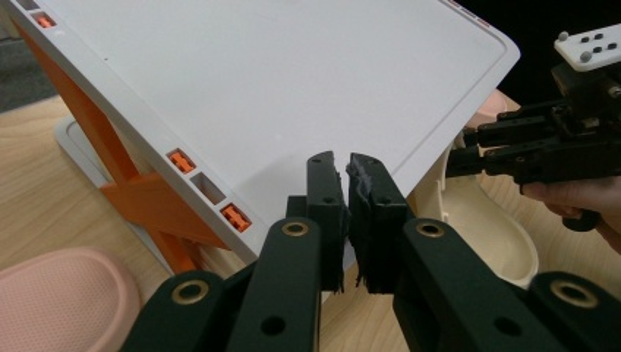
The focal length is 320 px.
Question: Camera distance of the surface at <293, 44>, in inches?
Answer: 6.3in

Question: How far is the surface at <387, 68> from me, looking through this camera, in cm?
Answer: 17.0cm

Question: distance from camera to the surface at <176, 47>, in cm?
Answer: 13.5cm

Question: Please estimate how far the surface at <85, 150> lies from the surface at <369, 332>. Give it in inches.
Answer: 11.2in

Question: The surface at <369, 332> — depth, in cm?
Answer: 25.8cm

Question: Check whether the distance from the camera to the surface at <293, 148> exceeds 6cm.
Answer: Yes

